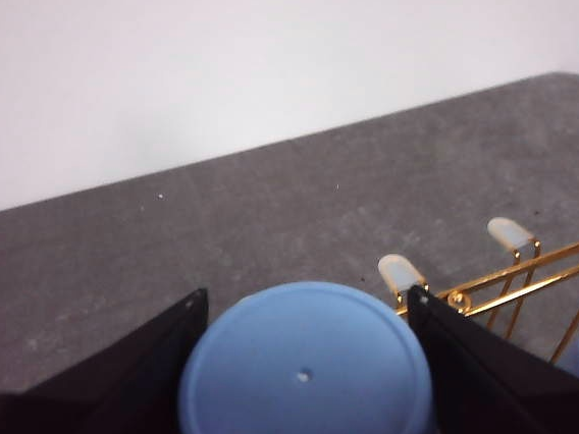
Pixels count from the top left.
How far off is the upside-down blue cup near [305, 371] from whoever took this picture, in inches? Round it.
4 in
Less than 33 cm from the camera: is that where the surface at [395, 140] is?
nope
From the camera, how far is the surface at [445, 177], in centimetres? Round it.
58 cm
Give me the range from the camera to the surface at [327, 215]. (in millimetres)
533 mm
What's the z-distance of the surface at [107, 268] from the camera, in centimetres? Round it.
49 cm
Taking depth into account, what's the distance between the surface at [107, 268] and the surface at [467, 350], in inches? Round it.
18 in
